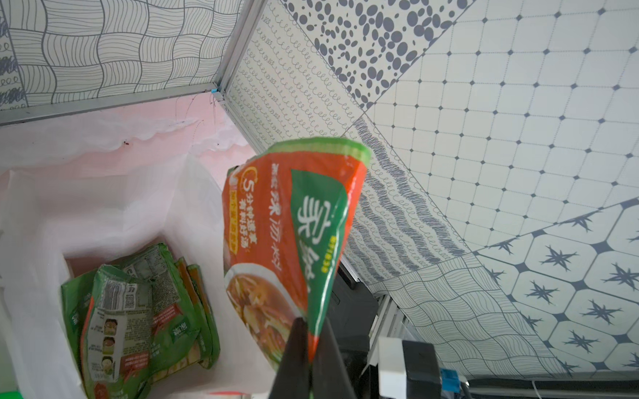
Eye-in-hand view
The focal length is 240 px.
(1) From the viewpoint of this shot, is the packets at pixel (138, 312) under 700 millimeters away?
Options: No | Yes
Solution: Yes
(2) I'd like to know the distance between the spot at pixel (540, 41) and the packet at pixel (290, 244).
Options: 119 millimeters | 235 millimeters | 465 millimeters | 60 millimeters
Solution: 465 millimeters
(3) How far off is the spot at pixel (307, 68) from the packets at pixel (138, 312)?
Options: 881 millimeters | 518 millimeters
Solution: 518 millimeters
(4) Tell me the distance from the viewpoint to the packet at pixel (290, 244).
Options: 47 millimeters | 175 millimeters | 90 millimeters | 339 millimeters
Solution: 90 millimeters
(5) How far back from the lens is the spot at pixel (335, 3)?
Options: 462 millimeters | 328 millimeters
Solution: 462 millimeters
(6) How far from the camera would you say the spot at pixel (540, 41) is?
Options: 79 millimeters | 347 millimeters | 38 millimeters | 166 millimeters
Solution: 347 millimeters
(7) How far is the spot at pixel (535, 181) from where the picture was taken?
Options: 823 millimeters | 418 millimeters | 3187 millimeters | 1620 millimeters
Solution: 418 millimeters
